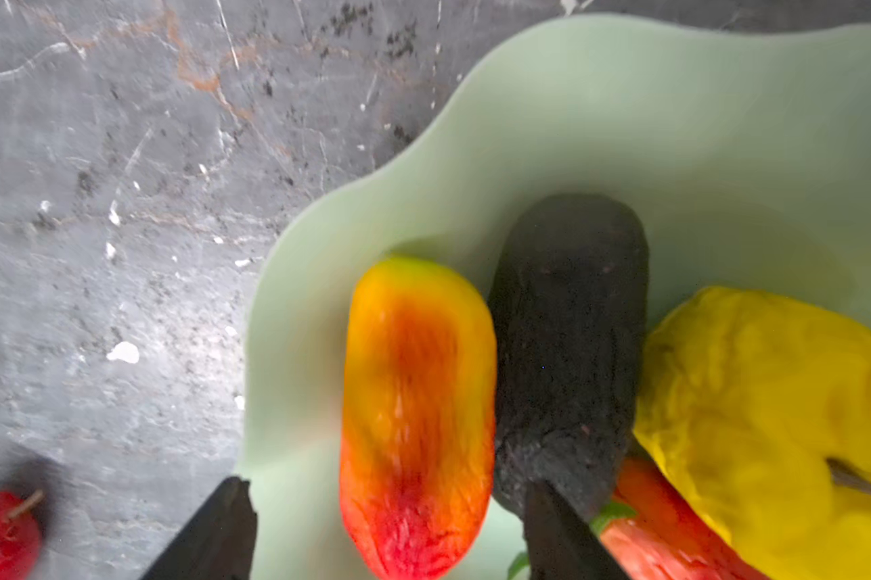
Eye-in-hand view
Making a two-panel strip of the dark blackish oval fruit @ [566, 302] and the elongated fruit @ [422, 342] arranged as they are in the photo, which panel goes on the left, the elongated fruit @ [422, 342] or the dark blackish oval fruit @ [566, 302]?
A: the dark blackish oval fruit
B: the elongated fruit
B
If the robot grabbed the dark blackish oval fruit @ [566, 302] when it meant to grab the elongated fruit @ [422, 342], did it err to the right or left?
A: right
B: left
A
